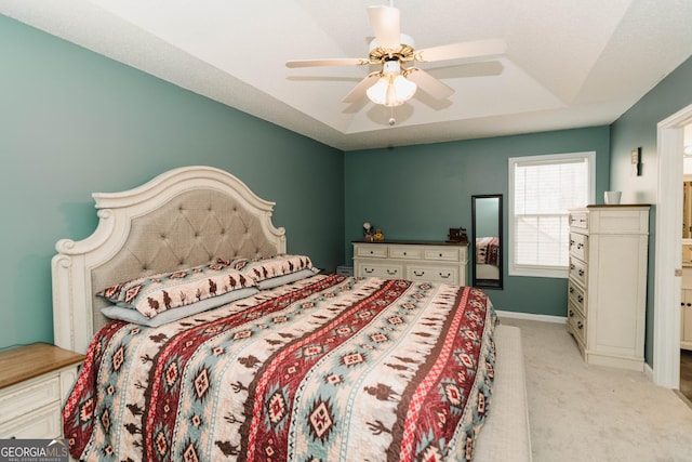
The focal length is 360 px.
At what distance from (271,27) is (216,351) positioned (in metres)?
2.26

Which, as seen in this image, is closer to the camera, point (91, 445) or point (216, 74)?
point (91, 445)

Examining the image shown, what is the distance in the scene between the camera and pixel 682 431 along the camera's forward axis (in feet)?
7.45

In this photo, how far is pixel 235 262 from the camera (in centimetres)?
284

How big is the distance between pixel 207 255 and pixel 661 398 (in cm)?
363

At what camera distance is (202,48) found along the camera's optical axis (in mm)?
2326

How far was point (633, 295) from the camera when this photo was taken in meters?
3.10

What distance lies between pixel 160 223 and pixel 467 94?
10.3 ft

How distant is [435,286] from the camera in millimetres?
2953

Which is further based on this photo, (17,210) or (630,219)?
(630,219)

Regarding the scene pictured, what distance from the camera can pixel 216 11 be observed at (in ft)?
7.34

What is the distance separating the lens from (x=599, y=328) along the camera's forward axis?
10.6ft

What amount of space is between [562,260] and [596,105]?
75.5 inches

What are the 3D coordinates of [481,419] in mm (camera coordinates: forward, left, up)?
(1536, -586, -813)

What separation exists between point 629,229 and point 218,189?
3.53m

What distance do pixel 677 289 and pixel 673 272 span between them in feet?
0.46

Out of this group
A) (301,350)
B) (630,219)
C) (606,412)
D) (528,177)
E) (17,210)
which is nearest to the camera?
(301,350)

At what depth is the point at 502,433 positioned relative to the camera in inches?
60.6

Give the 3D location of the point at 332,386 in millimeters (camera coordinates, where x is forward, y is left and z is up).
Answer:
(1298, 49, -568)

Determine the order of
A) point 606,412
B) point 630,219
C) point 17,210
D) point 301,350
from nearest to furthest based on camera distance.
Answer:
1. point 301,350
2. point 17,210
3. point 606,412
4. point 630,219

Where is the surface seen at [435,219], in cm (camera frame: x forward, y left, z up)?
(508, -128, 17)

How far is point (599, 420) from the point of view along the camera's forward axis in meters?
2.40

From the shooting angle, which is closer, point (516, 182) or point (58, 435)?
point (58, 435)
